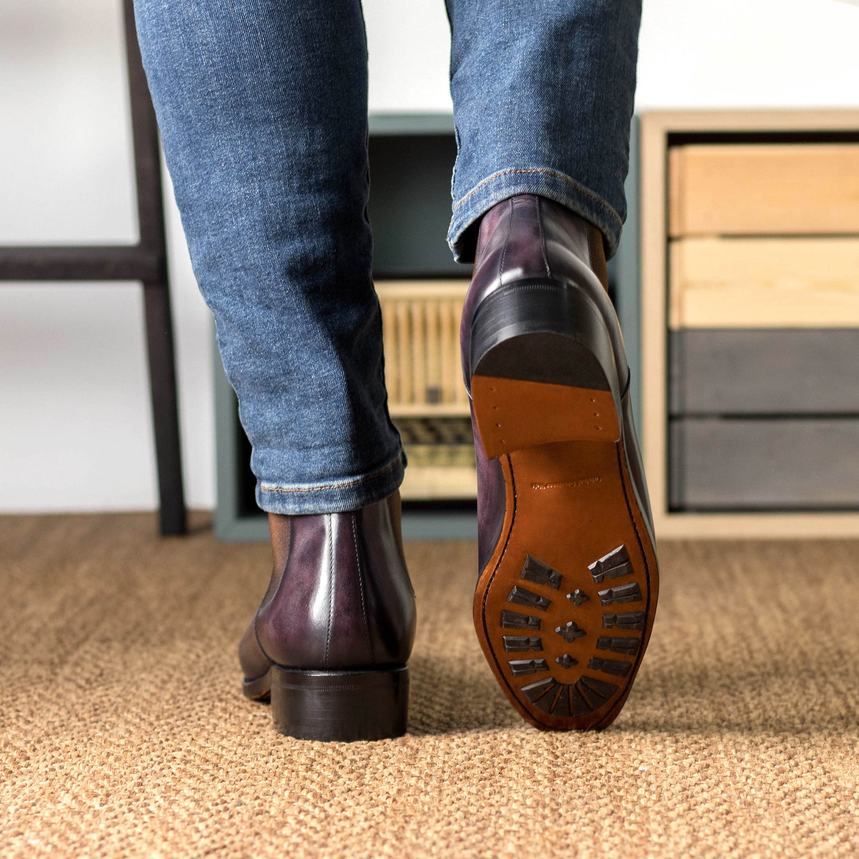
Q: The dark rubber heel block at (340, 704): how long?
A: 0.072 m.
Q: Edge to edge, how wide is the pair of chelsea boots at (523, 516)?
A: I'd estimate 0.196 m.
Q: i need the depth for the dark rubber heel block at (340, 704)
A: I'd estimate 0.734 m.
